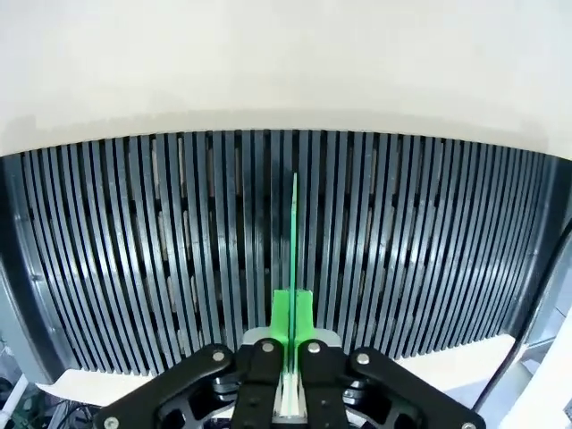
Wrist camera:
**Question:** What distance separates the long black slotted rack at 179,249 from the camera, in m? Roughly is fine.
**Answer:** 0.19

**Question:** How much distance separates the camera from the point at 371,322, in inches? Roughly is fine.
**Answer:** 9

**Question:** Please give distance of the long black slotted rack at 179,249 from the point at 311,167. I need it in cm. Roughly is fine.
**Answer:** 9

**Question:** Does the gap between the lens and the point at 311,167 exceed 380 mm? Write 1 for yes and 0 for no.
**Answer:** 0

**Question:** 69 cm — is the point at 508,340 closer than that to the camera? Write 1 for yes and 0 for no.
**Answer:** 1

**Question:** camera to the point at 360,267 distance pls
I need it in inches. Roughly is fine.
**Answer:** 8

